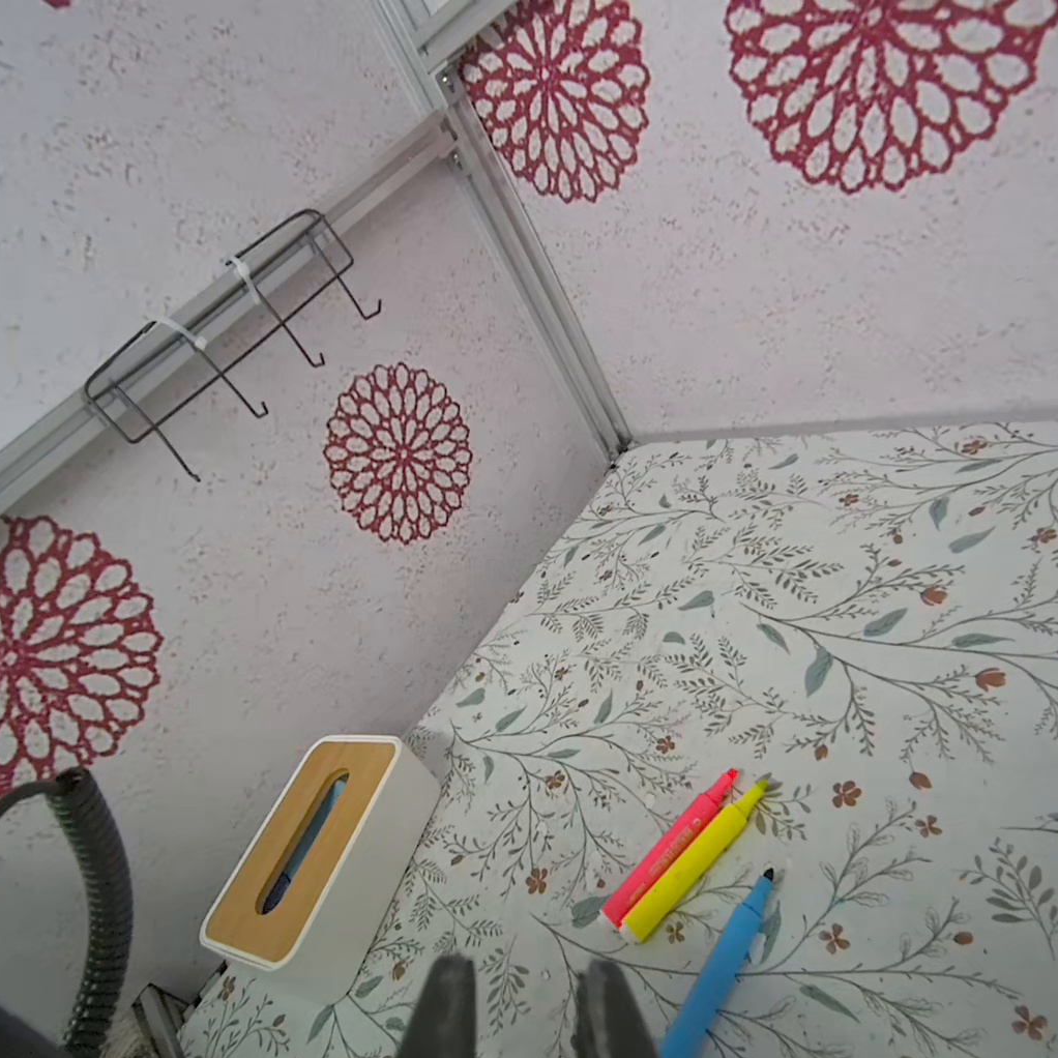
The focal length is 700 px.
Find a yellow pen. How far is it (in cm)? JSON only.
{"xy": [733, 817], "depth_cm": 41.9}
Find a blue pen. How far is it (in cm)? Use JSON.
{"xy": [726, 960], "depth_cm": 36.6}
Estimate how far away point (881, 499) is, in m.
0.549
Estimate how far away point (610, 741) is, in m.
0.527
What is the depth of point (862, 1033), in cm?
32.3
